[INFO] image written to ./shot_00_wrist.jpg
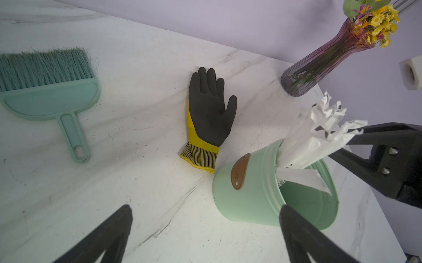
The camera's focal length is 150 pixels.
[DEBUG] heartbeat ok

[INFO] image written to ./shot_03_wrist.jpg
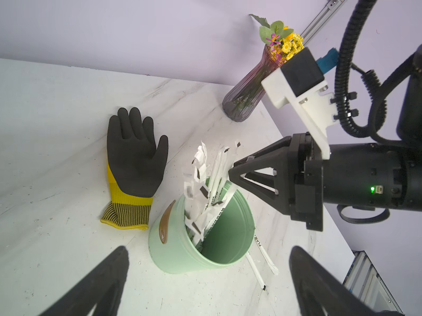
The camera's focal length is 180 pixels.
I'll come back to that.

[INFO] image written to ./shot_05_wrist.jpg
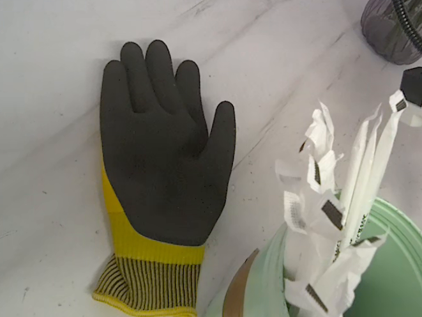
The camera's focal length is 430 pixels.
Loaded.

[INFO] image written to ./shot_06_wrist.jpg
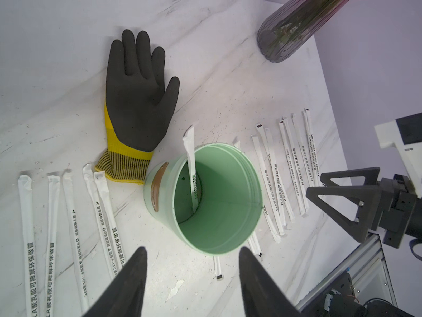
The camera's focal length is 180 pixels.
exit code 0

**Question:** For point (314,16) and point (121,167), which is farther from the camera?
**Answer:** point (314,16)

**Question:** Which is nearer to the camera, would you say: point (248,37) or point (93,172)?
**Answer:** point (93,172)

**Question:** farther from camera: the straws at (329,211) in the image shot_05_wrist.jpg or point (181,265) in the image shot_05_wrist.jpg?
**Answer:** point (181,265) in the image shot_05_wrist.jpg

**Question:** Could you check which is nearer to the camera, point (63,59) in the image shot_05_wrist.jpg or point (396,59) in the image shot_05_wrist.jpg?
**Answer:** point (63,59) in the image shot_05_wrist.jpg

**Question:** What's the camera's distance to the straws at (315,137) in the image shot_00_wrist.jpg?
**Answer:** 11.7 centimetres

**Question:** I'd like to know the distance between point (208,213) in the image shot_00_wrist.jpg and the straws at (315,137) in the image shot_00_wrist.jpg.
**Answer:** 21.9 centimetres

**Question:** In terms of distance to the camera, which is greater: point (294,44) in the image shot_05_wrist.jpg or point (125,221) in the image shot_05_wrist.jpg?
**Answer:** point (294,44) in the image shot_05_wrist.jpg

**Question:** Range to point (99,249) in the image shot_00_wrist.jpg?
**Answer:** 6.6 centimetres

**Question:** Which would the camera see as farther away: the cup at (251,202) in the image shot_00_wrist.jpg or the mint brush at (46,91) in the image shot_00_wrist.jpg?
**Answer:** the mint brush

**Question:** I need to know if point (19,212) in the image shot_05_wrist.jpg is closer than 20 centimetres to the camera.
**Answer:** no

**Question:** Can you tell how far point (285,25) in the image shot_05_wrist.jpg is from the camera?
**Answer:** 53.3 centimetres

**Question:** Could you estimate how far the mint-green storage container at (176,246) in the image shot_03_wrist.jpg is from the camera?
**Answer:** 21.4 centimetres

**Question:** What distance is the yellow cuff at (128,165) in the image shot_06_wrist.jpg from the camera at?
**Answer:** 26.9 centimetres

